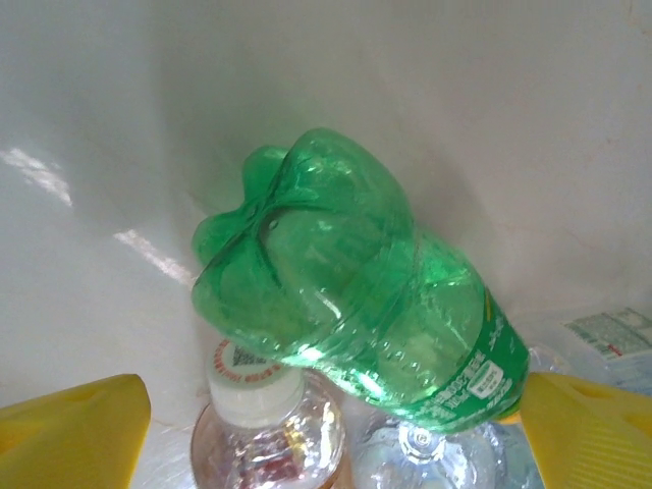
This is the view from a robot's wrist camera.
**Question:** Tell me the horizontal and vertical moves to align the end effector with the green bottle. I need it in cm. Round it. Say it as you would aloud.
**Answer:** zero centimetres to the left / three centimetres up

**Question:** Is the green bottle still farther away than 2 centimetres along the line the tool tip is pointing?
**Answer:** no

